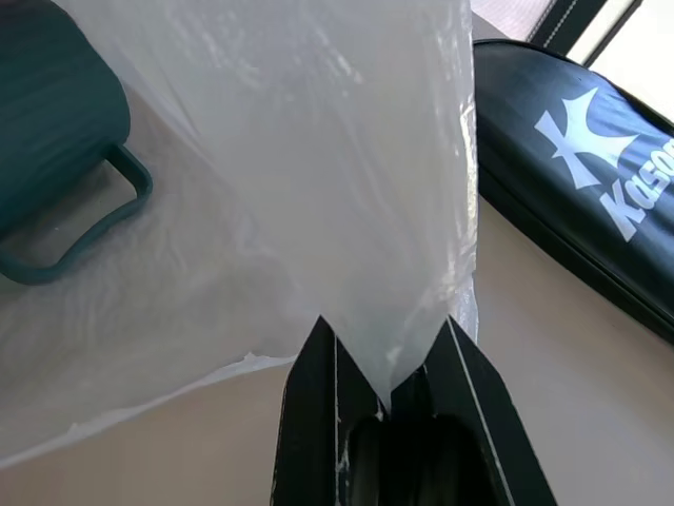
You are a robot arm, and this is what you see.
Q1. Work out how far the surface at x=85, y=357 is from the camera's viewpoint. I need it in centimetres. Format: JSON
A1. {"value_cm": 16.8}

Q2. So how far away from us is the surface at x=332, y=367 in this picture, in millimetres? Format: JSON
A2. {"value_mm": 65}

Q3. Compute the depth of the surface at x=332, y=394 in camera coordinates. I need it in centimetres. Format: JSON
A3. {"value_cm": 6.2}

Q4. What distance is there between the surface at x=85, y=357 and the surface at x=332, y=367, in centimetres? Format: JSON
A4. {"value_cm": 14.6}

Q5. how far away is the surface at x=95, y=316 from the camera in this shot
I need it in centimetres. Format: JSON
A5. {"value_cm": 18.0}

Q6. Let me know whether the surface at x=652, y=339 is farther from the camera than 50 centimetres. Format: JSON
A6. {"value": false}

